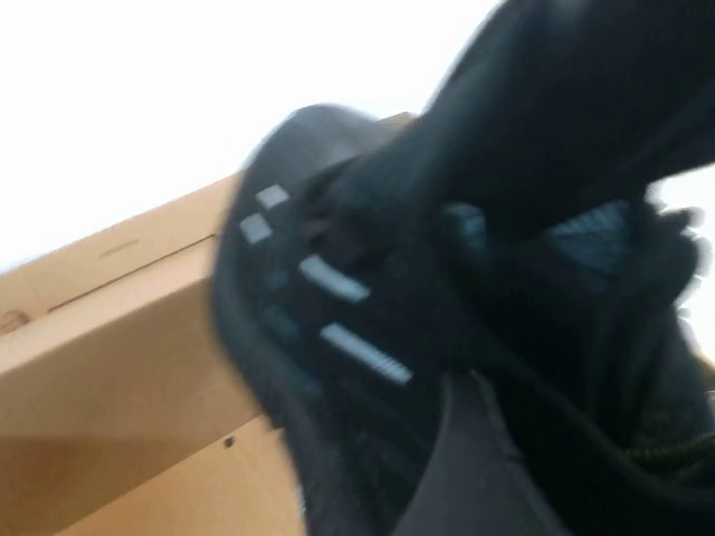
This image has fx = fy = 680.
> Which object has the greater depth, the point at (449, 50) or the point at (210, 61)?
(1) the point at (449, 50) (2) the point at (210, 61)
1
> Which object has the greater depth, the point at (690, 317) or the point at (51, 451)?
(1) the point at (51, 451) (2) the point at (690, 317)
2
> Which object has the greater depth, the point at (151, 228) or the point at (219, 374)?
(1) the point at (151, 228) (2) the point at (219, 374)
1
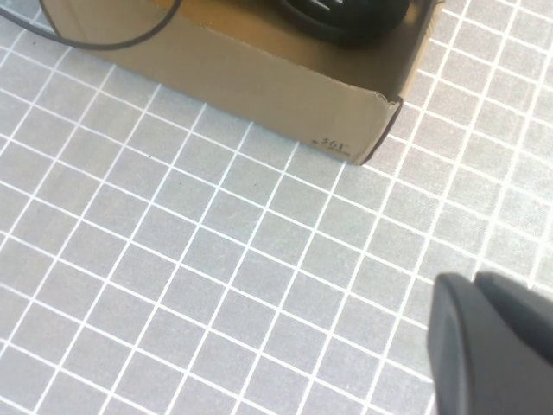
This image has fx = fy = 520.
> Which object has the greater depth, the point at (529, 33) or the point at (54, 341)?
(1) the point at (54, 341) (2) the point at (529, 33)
2
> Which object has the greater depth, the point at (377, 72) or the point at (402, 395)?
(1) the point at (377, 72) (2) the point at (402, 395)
1
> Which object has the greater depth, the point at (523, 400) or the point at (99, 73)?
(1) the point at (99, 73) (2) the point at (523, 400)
1
